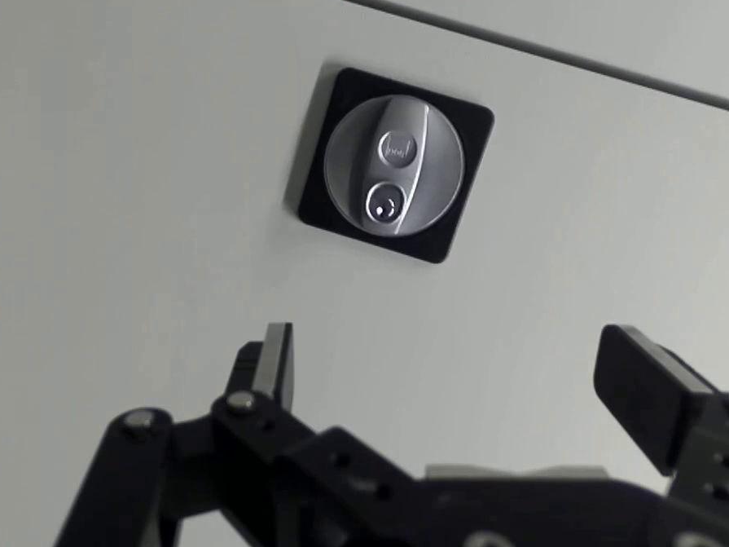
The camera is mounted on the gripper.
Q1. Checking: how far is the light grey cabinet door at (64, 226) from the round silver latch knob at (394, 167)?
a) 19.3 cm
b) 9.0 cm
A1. a

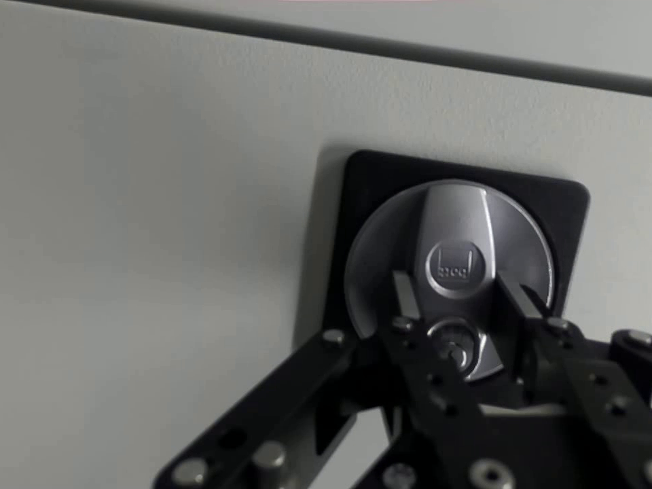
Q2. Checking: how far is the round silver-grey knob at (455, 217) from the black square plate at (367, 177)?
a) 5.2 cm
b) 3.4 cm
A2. b

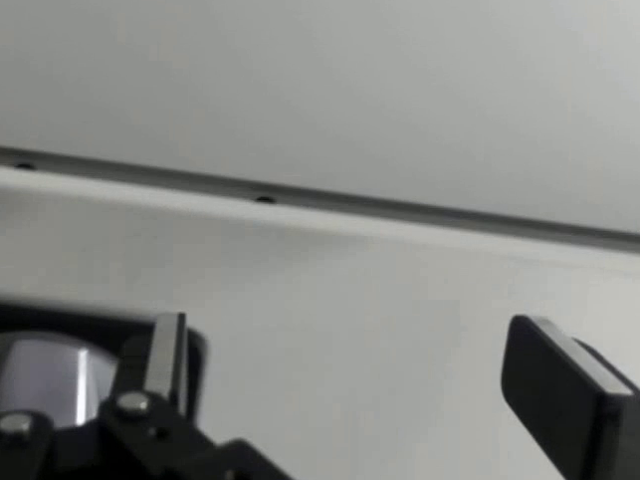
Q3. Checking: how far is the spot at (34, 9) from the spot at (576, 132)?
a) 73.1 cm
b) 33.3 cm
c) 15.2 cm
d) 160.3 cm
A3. b

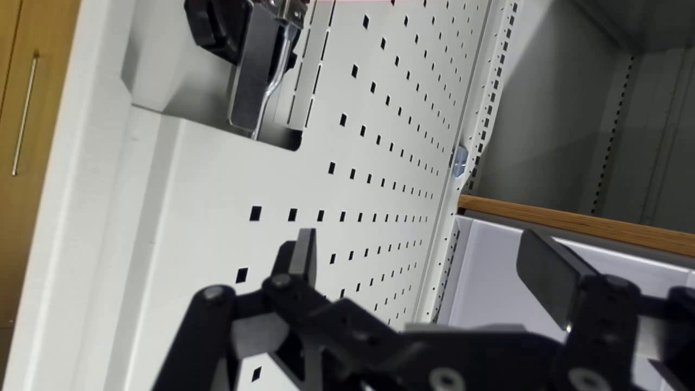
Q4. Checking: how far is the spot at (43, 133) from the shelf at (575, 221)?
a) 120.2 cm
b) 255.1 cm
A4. b

